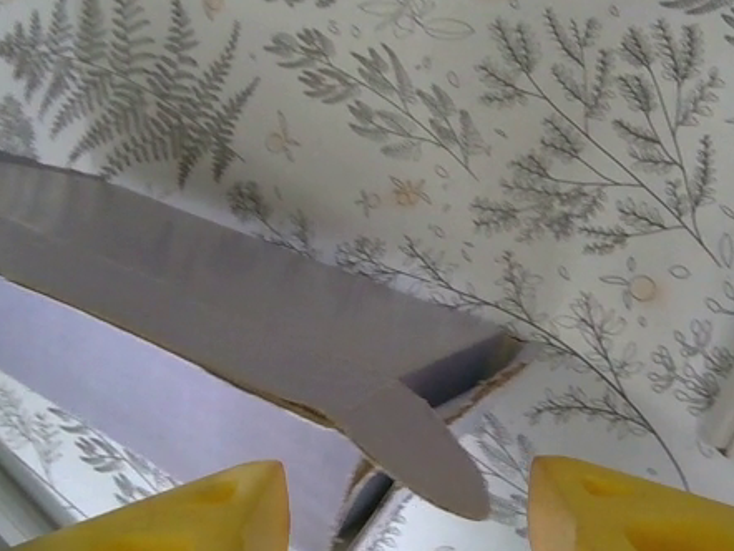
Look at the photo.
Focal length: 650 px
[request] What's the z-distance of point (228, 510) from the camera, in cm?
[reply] Approximately 7.7 centimeters.
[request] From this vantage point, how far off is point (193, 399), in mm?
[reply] Approximately 122 millimeters.
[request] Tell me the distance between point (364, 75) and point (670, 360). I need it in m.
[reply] Approximately 0.162 meters.
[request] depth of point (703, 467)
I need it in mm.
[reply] Approximately 222 millimeters.
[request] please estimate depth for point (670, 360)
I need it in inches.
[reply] Approximately 8.9 inches.
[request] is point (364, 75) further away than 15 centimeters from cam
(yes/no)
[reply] Yes.
